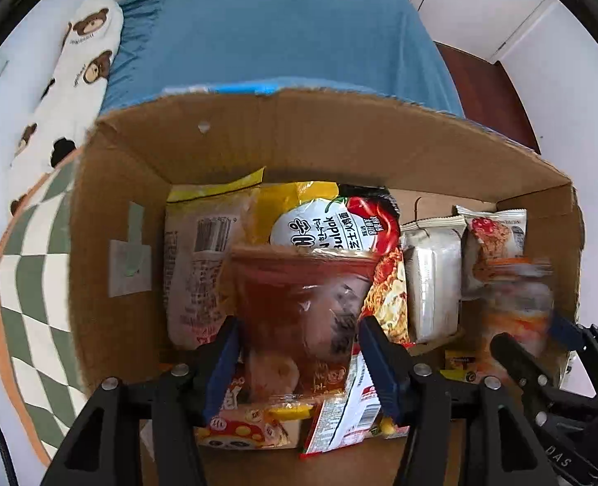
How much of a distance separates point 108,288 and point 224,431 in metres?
0.119

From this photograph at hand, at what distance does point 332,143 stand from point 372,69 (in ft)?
2.186

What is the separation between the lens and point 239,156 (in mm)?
131

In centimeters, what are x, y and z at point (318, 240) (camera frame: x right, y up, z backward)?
(1.2, 0.2, -15.8)

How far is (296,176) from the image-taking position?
16.2cm

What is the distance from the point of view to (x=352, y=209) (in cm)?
16.9

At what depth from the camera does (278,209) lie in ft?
0.529

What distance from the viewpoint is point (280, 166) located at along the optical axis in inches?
5.79

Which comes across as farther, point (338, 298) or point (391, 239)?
point (391, 239)

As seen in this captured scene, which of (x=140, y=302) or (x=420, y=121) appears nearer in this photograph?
(x=420, y=121)

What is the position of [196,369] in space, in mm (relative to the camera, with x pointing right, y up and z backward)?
(-34, -42, -72)

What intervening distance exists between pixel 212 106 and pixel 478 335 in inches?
9.98

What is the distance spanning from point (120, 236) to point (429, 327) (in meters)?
0.217

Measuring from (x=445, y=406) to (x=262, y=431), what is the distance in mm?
141

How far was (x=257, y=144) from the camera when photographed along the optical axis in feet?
0.391

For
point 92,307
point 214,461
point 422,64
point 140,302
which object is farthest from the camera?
point 422,64

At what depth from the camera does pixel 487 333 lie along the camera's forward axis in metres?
0.165

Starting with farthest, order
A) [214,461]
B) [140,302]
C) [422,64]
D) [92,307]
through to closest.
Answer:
1. [422,64]
2. [214,461]
3. [140,302]
4. [92,307]

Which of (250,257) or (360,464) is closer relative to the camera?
(250,257)

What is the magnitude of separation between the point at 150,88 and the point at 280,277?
2.655ft

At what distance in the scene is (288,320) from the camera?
0.107 metres

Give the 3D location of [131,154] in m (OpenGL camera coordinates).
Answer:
(-0.089, 0.049, -0.108)

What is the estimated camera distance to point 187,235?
14.1 centimetres
